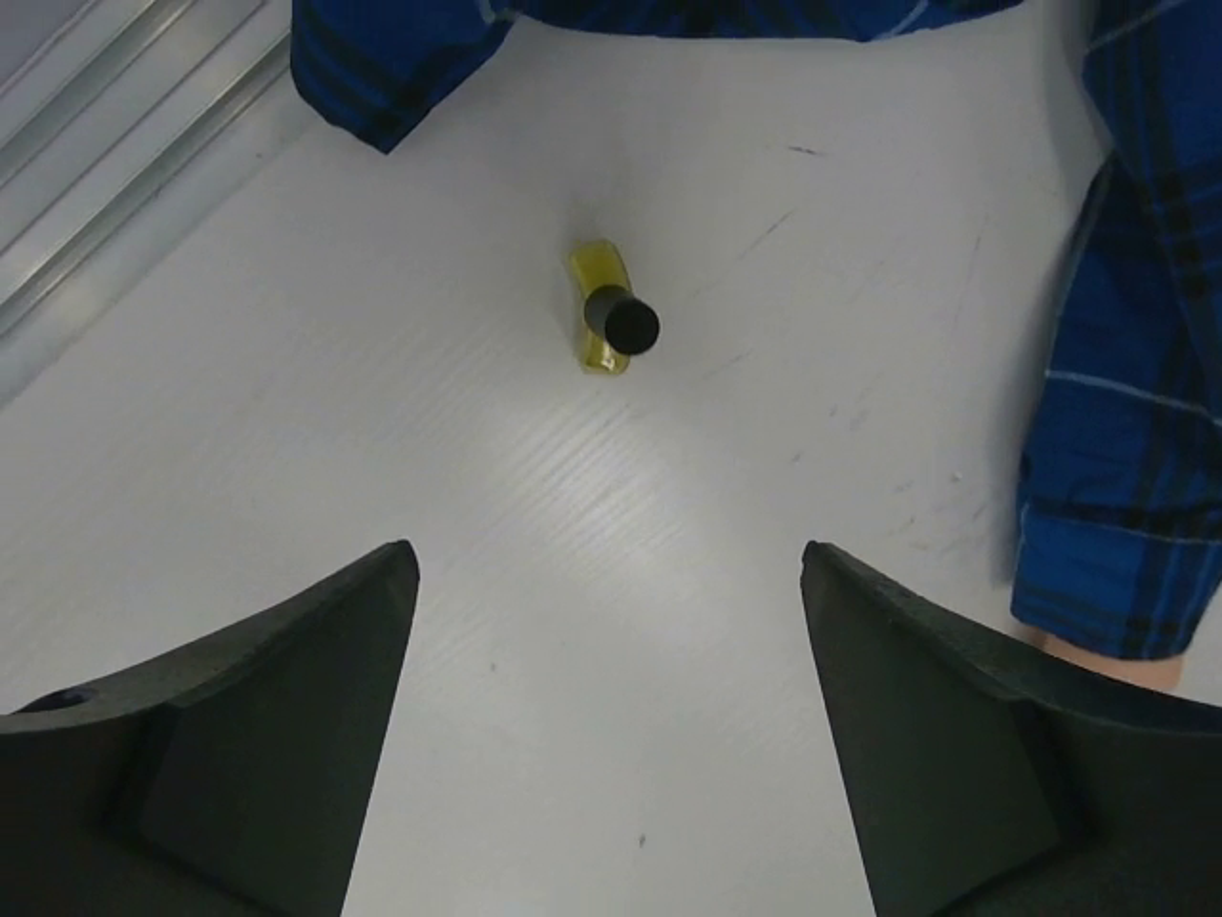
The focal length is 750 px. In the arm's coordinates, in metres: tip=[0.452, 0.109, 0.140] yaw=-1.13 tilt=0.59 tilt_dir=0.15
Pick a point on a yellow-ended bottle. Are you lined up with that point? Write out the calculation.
Yellow-ended bottle: pixel (621, 325)
Spot straight below the gripper: (546, 416)
Error right in the picture ≈ 0.013 m
Error up in the picture ≈ 0.039 m
Picture right, in the arm's axes = (cos(yaw), sin(yaw)) = (cos(-1.13), sin(-1.13)) = (0.427, -0.904)
Picture up, in the arm's axes = (-sin(yaw), cos(yaw)) = (0.904, 0.427)
Move = error right × picture right + error up × picture up = 0.013 × (0.427, -0.904) + 0.039 × (0.904, 0.427) = (0.041, 0.005) m
Goal = tip + move = (0.452, 0.109) + (0.041, 0.005) = (0.493, 0.114) m
Distance to move = √(0.041² + 0.005²) = 0.041 m
Lined up (within 0.02 m)? 0.041 ≥ 0.02, so no
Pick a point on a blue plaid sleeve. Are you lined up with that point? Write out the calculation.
Blue plaid sleeve: pixel (1121, 459)
Spot straight below the gripper: (546, 416)
Error right in the picture ≈ 0.192 m
Error up in the picture ≈ -0.013 m
Picture right, in the arm's axes = (cos(yaw), sin(yaw)) = (cos(-1.13), sin(-1.13)) = (0.427, -0.904)
Picture up, in the arm's axes = (-sin(yaw), cos(yaw)) = (0.904, 0.427)
Move = error right × picture right + error up × picture up = 0.192 × (0.427, -0.904) + (-0.013) × (0.904, 0.427) = (0.070, -0.179) m
Goal = tip + move = (0.452, 0.109) + (0.070, -0.179) = (0.522, -0.070) m
Distance to move = √(0.070² + (-0.179)²) = 0.192 m
Lined up (within 0.02 m)? 0.192 ≥ 0.02, so no
